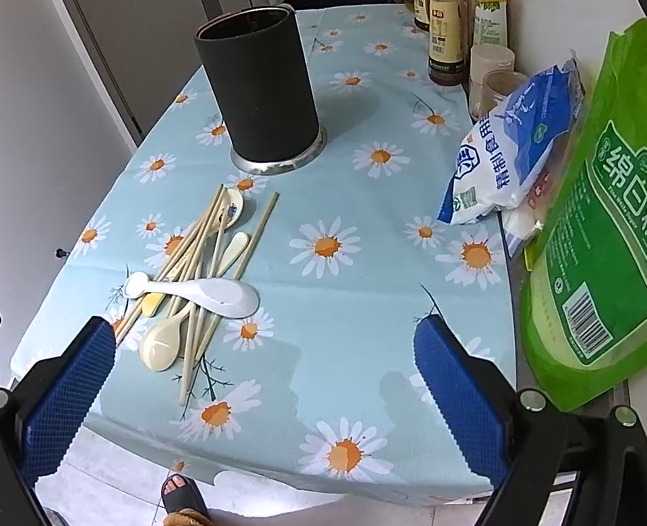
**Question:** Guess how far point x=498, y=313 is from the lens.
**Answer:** 11.3 in

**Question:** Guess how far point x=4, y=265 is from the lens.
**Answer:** 44.9 in

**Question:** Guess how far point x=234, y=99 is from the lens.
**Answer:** 14.1 in

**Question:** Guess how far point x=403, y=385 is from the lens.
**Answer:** 10.6 in

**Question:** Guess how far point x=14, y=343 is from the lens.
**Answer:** 47.2 in

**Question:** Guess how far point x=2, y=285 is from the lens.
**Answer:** 44.6 in

